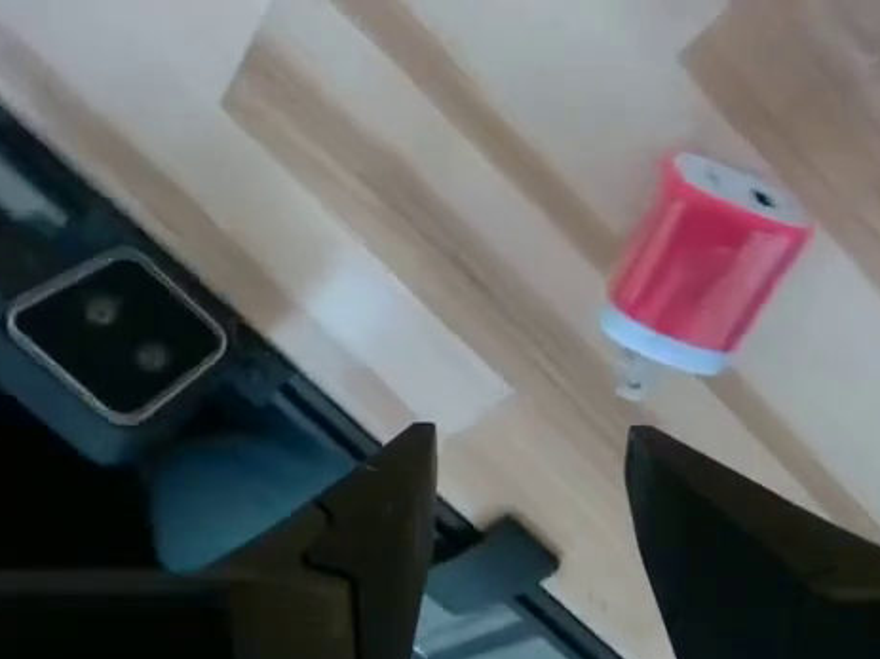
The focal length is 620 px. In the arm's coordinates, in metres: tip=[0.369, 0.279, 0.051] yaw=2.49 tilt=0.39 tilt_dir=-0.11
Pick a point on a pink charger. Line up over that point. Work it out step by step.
Pink charger: pixel (721, 238)
Where the gripper would land: (594, 304)
Offset right in the picture: about 0.025 m
Offset up in the picture: about 0.032 m
Picture right, in the arm's axes = (cos(yaw), sin(yaw)) = (cos(2.49), sin(2.49)) = (-0.795, 0.606)
Picture up, in the arm's axes = (-sin(yaw), cos(yaw)) = (-0.606, -0.795)
Move = offset right * picture right + offset up * picture up = 0.025 * (-0.795, 0.606) + 0.032 * (-0.606, -0.795) = (-0.039, -0.010) m
New position = tip + move = (0.369, 0.279) + (-0.039, -0.010) = (0.330, 0.269) m
Length of the move = sqrt((-0.039)^2 + (-0.010)^2) = 0.040 m
Lined up before the move (within 0.02 m)? 0.040 >= 0.02, so no
